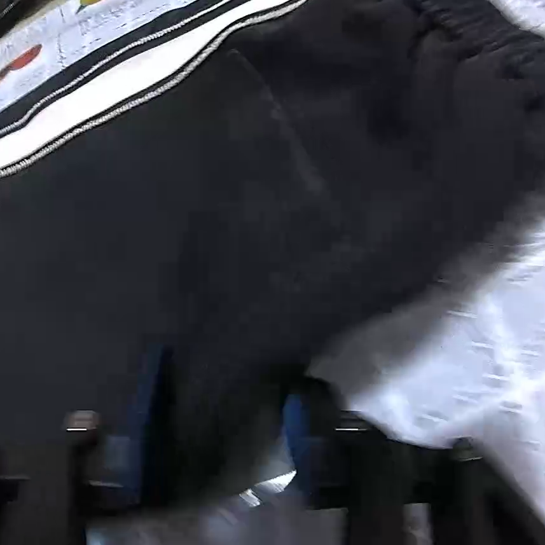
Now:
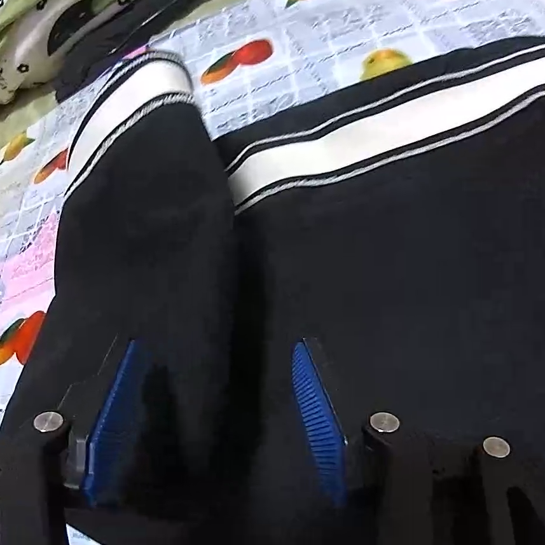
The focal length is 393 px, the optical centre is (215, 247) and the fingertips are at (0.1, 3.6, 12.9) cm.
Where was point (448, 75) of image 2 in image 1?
[144, 39]
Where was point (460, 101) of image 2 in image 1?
[154, 60]
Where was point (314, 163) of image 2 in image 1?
[15, 152]
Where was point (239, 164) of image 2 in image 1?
out of view
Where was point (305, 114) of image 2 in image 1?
[22, 105]
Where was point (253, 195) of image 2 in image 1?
out of view
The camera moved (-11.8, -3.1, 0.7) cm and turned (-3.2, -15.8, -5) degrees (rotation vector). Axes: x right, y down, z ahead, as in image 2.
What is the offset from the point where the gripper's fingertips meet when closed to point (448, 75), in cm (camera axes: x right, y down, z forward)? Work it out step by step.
Match in image 1: (144, 39)
Lens distortion: too large to triangulate
Depth by eye: about 20.4 cm
Right of the camera: about 15.0 cm
Down from the camera: about -11.1 cm
Offset = (right, down, depth) - fingertips = (15.0, -11.1, 20.4) - (0.1, 3.6, 12.9) = (14.9, -14.7, 7.5) cm
Between the fingers? no
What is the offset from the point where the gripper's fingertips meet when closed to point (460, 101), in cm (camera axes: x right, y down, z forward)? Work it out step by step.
Match in image 1: (154, 60)
Lens distortion: too large to triangulate
Depth by eye: about 19.5 cm
Right of the camera: about 15.0 cm
Down from the camera: about -9.0 cm
Offset = (right, down, depth) - fingertips = (15.0, -9.0, 19.5) - (0.1, 3.6, 12.9) = (14.9, -12.6, 6.6) cm
Between the fingers? no
